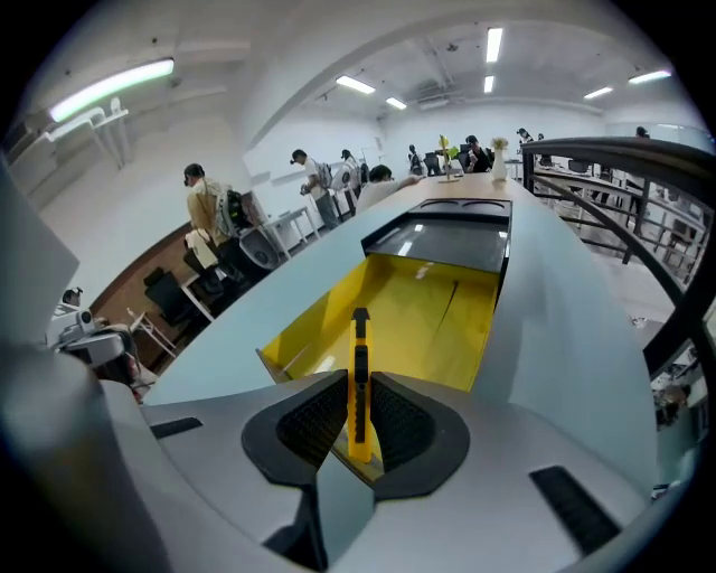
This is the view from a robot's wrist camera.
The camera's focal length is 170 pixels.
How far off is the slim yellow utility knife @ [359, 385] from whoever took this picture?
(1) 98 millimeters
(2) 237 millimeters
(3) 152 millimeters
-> (1)
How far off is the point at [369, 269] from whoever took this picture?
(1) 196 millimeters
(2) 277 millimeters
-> (2)
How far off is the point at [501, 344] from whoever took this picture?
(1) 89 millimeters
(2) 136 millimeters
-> (2)
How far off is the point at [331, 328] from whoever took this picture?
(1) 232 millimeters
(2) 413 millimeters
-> (1)
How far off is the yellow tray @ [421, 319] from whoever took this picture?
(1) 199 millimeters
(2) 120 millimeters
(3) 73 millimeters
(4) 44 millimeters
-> (1)
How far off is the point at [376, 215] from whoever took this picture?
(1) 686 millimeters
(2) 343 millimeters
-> (1)
